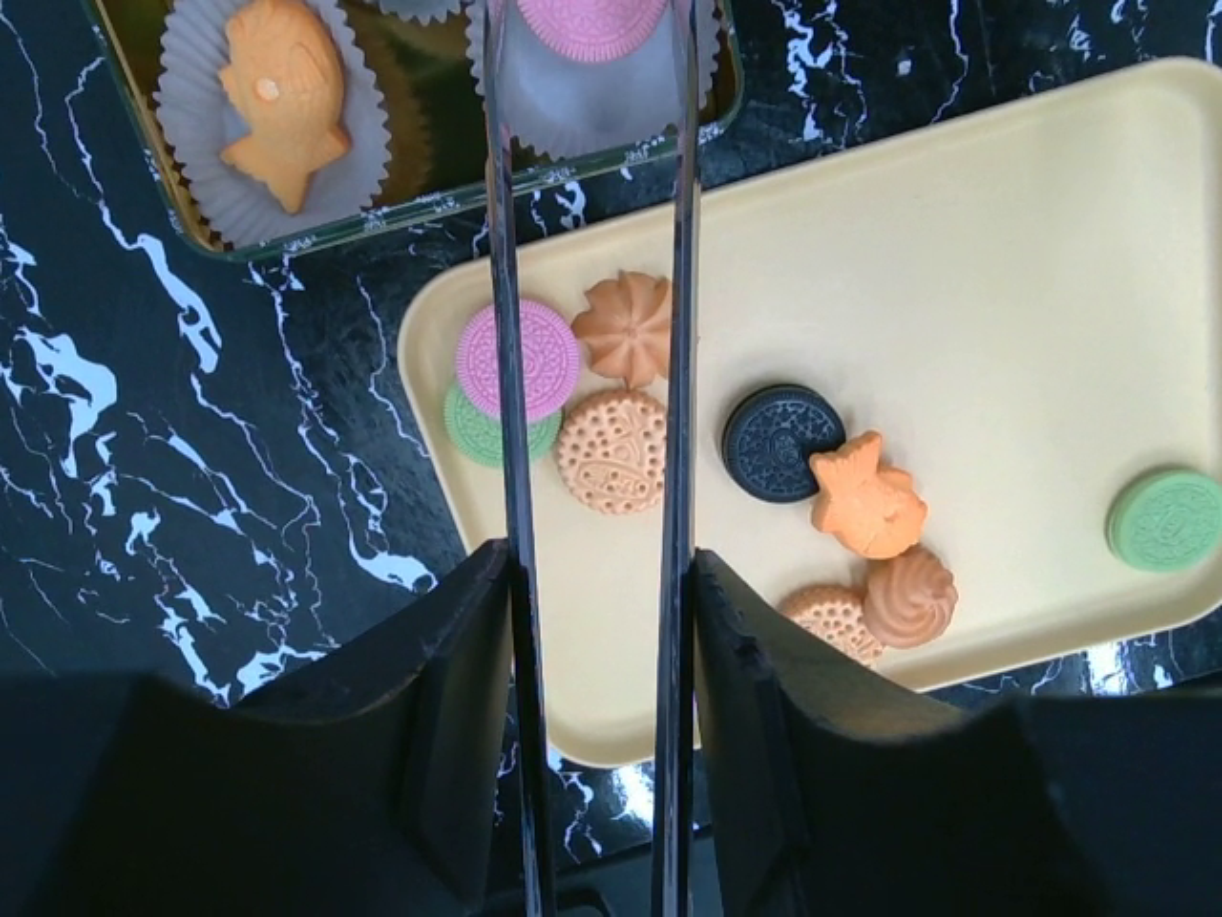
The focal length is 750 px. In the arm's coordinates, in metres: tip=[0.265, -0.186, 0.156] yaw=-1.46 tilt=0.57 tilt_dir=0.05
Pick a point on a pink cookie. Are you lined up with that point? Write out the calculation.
Pink cookie: at (548, 344)
Where the gripper would land: (595, 414)
Offset right in the picture ~ -0.017 m
Offset up in the picture ~ 0.026 m
Picture right, in the arm's axes = (cos(yaw), sin(yaw)) = (cos(-1.46), sin(-1.46)) = (0.111, -0.994)
Picture up, in the arm's axes = (-sin(yaw), cos(yaw)) = (0.994, 0.111)
Move = offset right * picture right + offset up * picture up = -0.017 * (0.111, -0.994) + 0.026 * (0.994, 0.111) = (0.024, 0.020) m
Target = tip + move = (0.265, -0.186) + (0.024, 0.020) = (0.289, -0.166) m
Distance to move = sqrt(0.024**2 + 0.020**2) = 0.031 m
Lined up (within 0.02 m)? 0.031 >= 0.02, so no
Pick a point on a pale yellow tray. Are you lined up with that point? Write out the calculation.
Pale yellow tray: at (990, 285)
Where the gripper would land: (595, 414)
Offset right in the picture ~ 0.146 m
Offset up in the picture ~ 0.048 m
Picture right, in the arm's axes = (cos(yaw), sin(yaw)) = (cos(-1.46), sin(-1.46)) = (0.111, -0.994)
Picture up, in the arm's axes = (-sin(yaw), cos(yaw)) = (0.994, 0.111)
Move = offset right * picture right + offset up * picture up = 0.146 * (0.111, -0.994) + 0.048 * (0.994, 0.111) = (0.064, -0.140) m
Target = tip + move = (0.265, -0.186) + (0.064, -0.140) = (0.329, -0.326) m
Distance to move = sqrt(0.064**2 + (-0.140)**2) = 0.154 m
Lined up (within 0.02 m)? 0.154 >= 0.02, so no
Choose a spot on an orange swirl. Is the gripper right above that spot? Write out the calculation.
Orange swirl: at (909, 591)
Where the gripper would land: (595, 414)
Offset right in the picture ~ 0.124 m
Offset up in the picture ~ -0.069 m
Picture right, in the arm's axes = (cos(yaw), sin(yaw)) = (cos(-1.46), sin(-1.46)) = (0.111, -0.994)
Picture up, in the arm's axes = (-sin(yaw), cos(yaw)) = (0.994, 0.111)
Move = offset right * picture right + offset up * picture up = 0.124 * (0.111, -0.994) + (-0.069) * (0.994, 0.111) = (-0.055, -0.131) m
Target = tip + move = (0.265, -0.186) + (-0.055, -0.131) = (0.210, -0.317) m
Distance to move = sqrt((-0.055)**2 + (-0.131)**2) = 0.142 m
Lined up (within 0.02 m)? 0.142 >= 0.02, so no
